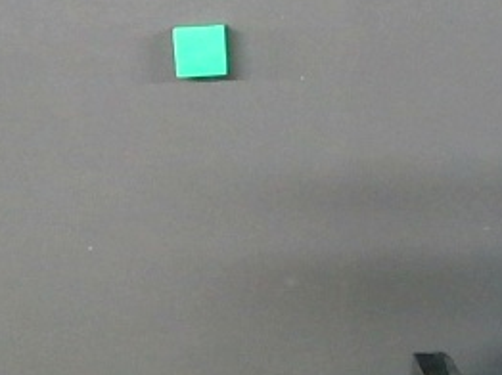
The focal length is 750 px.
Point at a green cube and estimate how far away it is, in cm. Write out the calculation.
Location: (202, 50)
Endpoints: (175, 51), (227, 51)
Apparent size = 227 - 175 = 52 px
Physical size ≈ 3.8 cm
Distance from the camera = focal length × physical size / apparent size = 750 × 3.8 / 52 = 54.8 cm
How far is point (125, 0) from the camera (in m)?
0.553
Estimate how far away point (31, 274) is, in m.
0.587
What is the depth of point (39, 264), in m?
0.586
